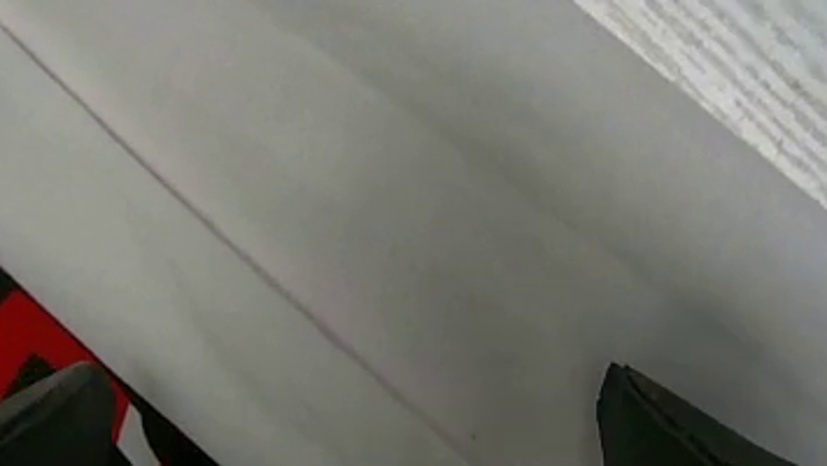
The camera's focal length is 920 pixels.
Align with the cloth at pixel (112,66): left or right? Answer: left
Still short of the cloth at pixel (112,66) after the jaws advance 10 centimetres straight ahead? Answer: no
